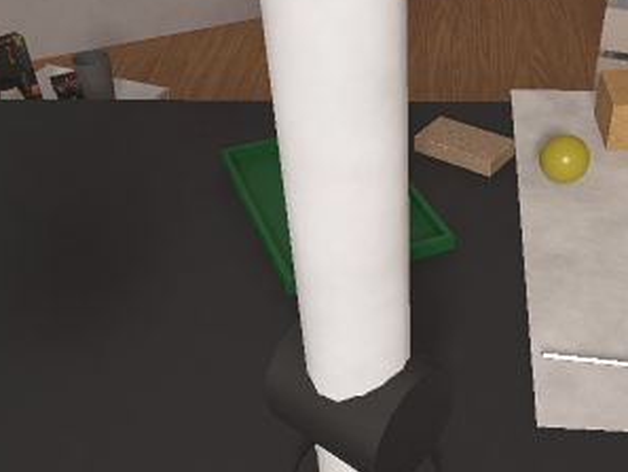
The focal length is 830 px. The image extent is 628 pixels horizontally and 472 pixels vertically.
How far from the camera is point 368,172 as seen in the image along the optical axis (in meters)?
0.410

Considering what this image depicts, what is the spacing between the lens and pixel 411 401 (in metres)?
0.507

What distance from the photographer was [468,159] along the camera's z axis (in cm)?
99.2

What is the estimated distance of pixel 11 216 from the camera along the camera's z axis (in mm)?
992

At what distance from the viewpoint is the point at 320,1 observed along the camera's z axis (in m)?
0.356

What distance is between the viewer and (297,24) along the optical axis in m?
0.366
